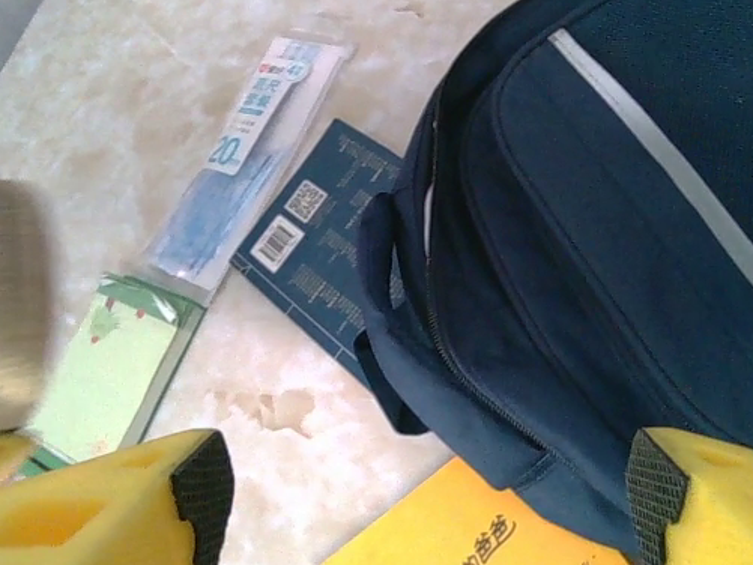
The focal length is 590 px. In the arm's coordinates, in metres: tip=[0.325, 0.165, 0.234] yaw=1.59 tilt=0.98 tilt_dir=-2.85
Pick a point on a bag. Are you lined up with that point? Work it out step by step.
Bag: pixel (642, 221)
Spot straight below the gripper: (588, 507)
Offset right in the picture ≈ 0.040 m
Offset up in the picture ≈ 0.107 m
Picture right, in the arm's axes = (cos(yaw), sin(yaw)) = (cos(1.59), sin(1.59)) = (-0.019, 1.000)
Picture up, in the arm's axes = (-sin(yaw), cos(yaw)) = (-1.000, -0.019)
Move = offset right · picture right + offset up · picture up = 0.040 · (-0.019, 1.000) + 0.107 · (-1.000, -0.019) = (-0.108, 0.038) m
Goal = tip + move = (0.325, 0.165) + (-0.108, 0.038) = (0.217, 0.203) m
Distance to move = √((-0.108)² + 0.038²) = 0.114 m
Lined up (within 0.02 m)? 0.114 ≥ 0.02, so no
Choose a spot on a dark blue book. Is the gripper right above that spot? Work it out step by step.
Dark blue book: pixel (298, 254)
Spot straight below the gripper: (588, 507)
Offset right in the picture ≈ -0.173 m
Offset up in the picture ≈ 0.157 m
Picture right, in the arm's axes = (cos(yaw), sin(yaw)) = (cos(1.59), sin(1.59)) = (-0.019, 1.000)
Picture up, in the arm's axes = (-sin(yaw), cos(yaw)) = (-1.000, -0.019)
Move = offset right · picture right + offset up · picture up = -0.173 · (-0.019, 1.000) + 0.157 · (-1.000, -0.019) = (-0.154, -0.176) m
Goal = tip + move = (0.325, 0.165) + (-0.154, -0.176) = (0.171, -0.011) m
Distance to move = √((-0.154)² + (-0.176)²) = 0.234 m
Lined up (within 0.02 m)? 0.234 ≥ 0.02, so no
